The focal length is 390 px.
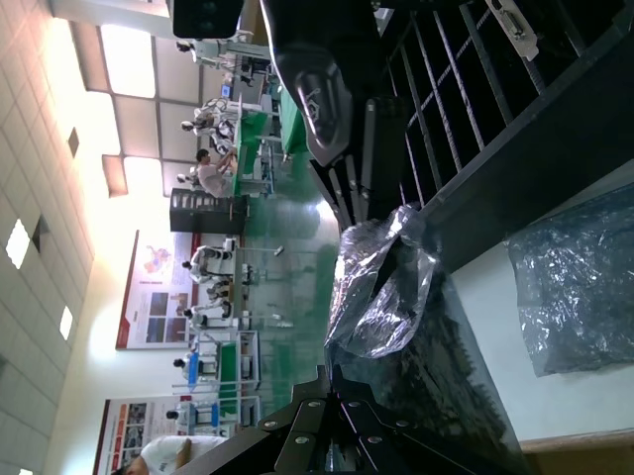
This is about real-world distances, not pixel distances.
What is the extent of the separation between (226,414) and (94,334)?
118.08 inches

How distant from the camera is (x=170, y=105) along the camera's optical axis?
7224 mm

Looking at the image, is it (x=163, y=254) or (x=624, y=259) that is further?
(x=163, y=254)

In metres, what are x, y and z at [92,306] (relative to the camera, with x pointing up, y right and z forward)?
(-1.330, -4.175, 7.262)

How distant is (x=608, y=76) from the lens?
0.284 metres

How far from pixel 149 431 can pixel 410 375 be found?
24.600 feet

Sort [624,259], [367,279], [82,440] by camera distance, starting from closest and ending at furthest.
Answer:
[367,279] < [624,259] < [82,440]

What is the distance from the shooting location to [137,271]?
7762mm

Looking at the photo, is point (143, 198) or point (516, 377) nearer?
point (516, 377)

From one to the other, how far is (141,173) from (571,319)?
880.6 cm

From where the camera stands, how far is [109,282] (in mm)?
7562

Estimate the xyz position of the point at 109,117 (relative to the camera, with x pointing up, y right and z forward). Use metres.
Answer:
(2.212, -3.822, 7.192)

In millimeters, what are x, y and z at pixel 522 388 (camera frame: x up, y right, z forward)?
(-189, 258, 476)

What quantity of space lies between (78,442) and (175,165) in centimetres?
526.9

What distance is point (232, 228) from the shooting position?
7.943 meters

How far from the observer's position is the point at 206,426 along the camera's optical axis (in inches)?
234.10

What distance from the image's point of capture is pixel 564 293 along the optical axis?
1.319 feet

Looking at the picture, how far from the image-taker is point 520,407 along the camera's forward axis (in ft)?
1.562

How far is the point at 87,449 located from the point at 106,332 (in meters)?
1.899

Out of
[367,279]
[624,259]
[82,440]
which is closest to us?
[367,279]

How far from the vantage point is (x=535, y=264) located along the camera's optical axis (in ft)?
1.434

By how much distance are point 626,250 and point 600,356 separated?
0.103 m
